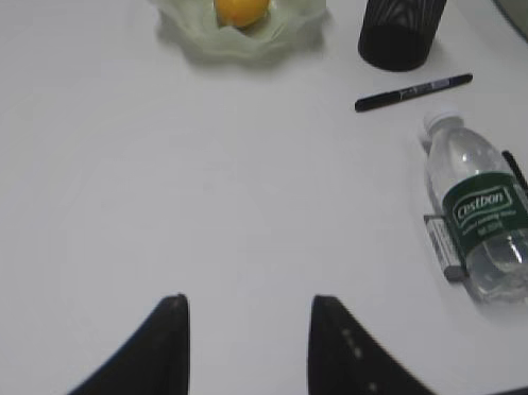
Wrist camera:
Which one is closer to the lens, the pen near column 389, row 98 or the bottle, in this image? bottle
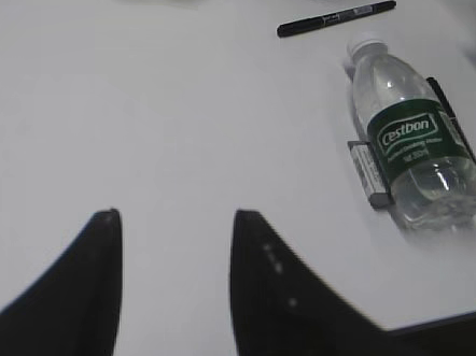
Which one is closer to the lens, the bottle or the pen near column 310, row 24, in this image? bottle
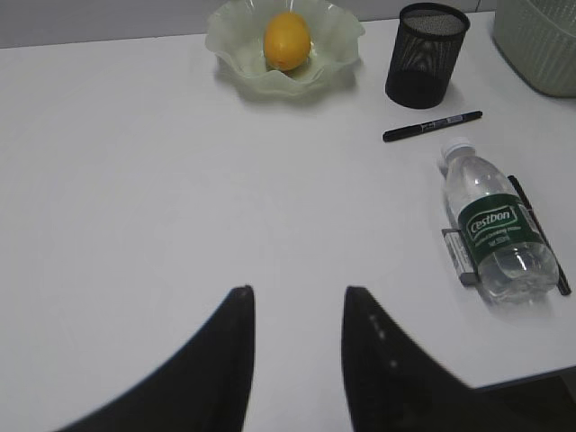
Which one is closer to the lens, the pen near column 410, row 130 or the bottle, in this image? bottle
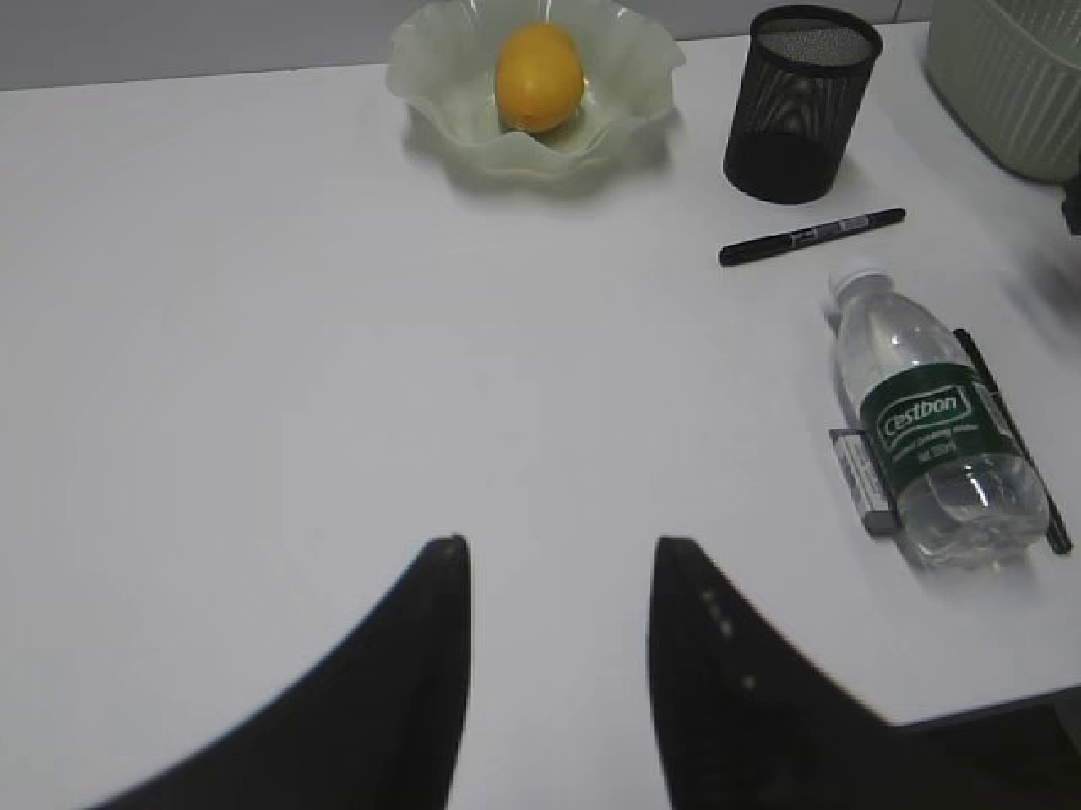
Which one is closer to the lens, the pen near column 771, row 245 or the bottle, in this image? bottle
